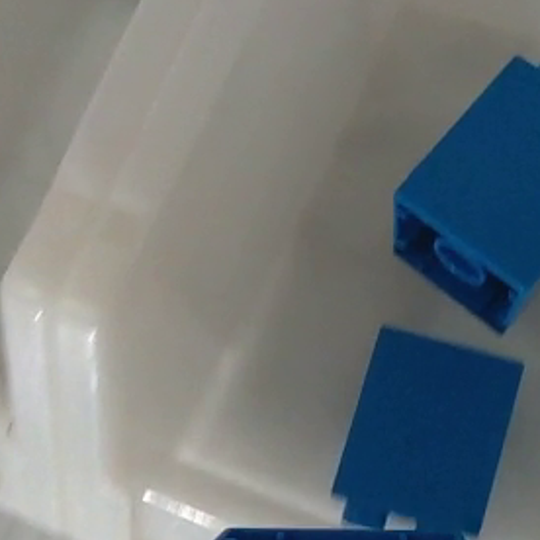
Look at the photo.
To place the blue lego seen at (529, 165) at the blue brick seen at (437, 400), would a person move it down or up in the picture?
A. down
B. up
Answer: A.
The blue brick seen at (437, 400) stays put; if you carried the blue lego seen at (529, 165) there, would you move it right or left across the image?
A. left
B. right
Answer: A.
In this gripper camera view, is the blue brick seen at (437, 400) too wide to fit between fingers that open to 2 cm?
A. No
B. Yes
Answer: B.
